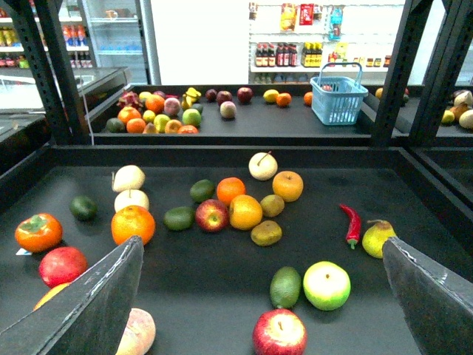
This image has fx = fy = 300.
Suppose a sound pulse were emitted from the camera. Which would it hit later, the golden-yellow fruit at pixel x=245, y=211 or the red apple at pixel x=279, y=333? The golden-yellow fruit
If the wrist camera rolled 180 degrees about its lens axis, on which side of the golden-yellow fruit at pixel x=245, y=211 would the red chili at pixel x=352, y=221 appear, left or right? Left
Working rightmost-first in the camera view, which should be grasped before the other, the golden-yellow fruit at pixel x=245, y=211 or the red chili at pixel x=352, y=221? The red chili
If you swept your gaze across the photo from one side edge to the other, which edge, left or right, should you start from to reach the green-yellow apple at pixel x=327, y=285 as late as possible? Left
